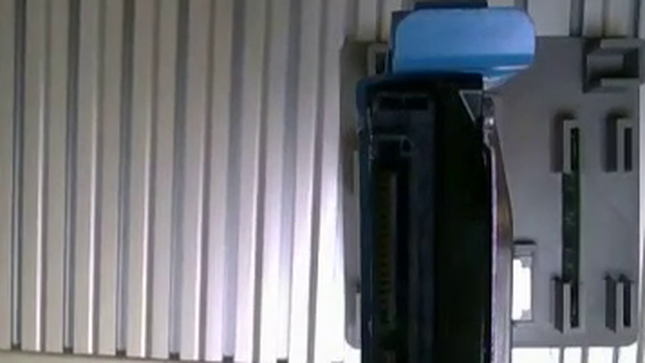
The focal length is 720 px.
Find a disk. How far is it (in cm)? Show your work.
Location: (456, 46)
Endpoints: (362, 318), (509, 323)
Size in the image = sqrt((509 - 362)**2 + (323 - 318)**2) = 147 px
Physical size ~ 2.4 cm
Distance from the camera = focal length * physical size / size in the image = 720 * 2.4 / 147 = 11.8 cm
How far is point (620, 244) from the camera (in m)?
0.518
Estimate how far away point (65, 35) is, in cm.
52.2
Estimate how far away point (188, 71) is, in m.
0.525
